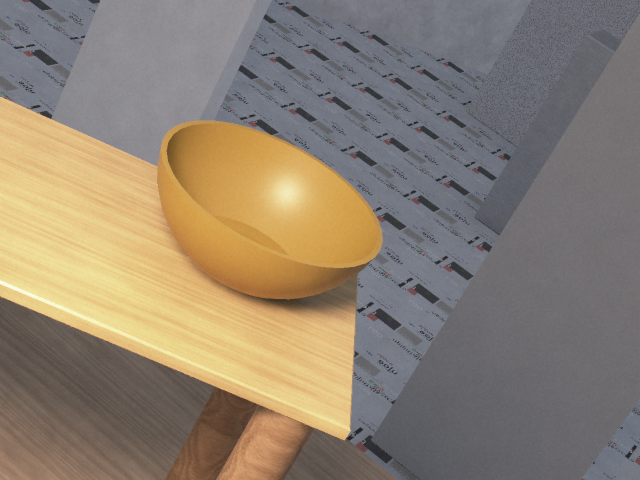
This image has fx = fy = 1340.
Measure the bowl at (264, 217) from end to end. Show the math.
Actual size ≈ 11.1 cm
Edge pixels: (158, 164), (364, 267)
Apparent size = sqrt((364 - 158)^2 + (267 - 164)^2) = 230 px
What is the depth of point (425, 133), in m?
3.50
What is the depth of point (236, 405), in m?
0.77
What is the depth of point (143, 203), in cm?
69.4
